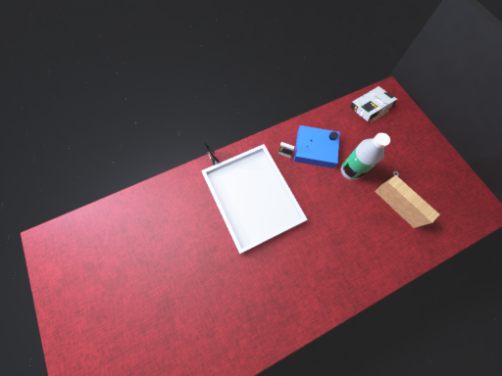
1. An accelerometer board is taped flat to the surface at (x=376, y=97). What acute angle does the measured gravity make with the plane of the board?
roughly 78°
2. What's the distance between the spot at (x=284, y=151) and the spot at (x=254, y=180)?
roughly 11.4 cm
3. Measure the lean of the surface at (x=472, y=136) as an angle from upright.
roughly 0°
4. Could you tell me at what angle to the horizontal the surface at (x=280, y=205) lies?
roughly 0°
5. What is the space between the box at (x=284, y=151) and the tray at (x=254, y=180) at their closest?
roughly 2.9 cm
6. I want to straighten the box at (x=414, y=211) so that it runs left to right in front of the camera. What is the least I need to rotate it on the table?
roughly 50°
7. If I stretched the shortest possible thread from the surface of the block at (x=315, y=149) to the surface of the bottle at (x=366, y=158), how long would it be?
roughly 2.0 cm
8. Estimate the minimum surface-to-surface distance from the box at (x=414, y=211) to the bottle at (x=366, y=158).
roughly 5.0 cm
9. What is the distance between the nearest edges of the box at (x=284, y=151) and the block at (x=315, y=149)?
roughly 0.9 cm
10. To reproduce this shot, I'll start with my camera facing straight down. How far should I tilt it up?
roughly 20°
